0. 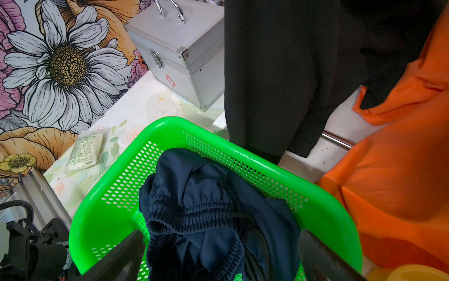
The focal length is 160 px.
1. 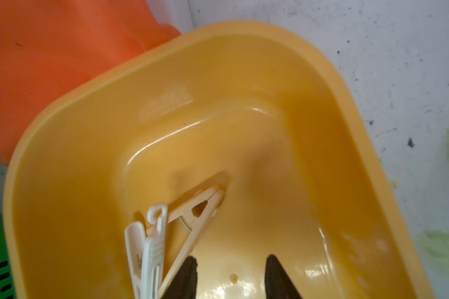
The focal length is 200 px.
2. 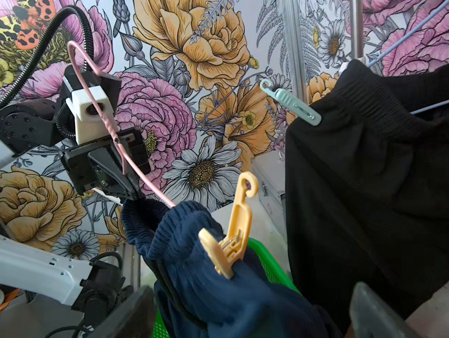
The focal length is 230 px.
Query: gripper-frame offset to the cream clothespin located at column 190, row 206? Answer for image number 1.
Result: 2.7 cm to the left; 0.1 cm up; 3.7 cm forward
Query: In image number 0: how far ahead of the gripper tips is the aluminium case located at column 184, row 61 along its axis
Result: About 28.8 cm
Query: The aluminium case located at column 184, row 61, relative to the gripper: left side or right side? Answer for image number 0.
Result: Left
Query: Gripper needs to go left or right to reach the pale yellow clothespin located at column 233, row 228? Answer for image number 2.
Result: Left
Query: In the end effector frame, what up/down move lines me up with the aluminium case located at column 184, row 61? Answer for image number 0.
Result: 9.0 cm up
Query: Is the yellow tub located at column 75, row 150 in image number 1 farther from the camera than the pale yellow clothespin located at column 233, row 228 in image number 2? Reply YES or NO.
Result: NO
